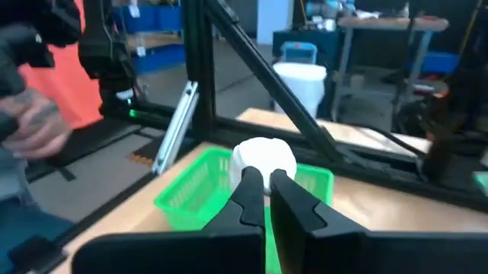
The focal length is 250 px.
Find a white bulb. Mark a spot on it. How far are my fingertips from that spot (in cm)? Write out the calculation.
Where the fingertips would meet: pixel (270, 179), depth: about 10.9 cm
White bulb: pixel (264, 158), depth: about 11.2 cm
Ahead = object depth - fingertip depth = 11.2 - 10.9 = 0.3 cm
Right of the fingertips: about -0.2 cm
Down from the fingertips: about -0.9 cm
Total distance = sqrt(ahead^2 + right^2 + down^2) = sqrt(0.3^2 + (-0.2)^2 + (-0.9)^2) = 1.0 cm
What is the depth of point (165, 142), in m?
0.37
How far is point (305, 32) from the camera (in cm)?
205.2
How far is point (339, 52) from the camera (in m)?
2.08
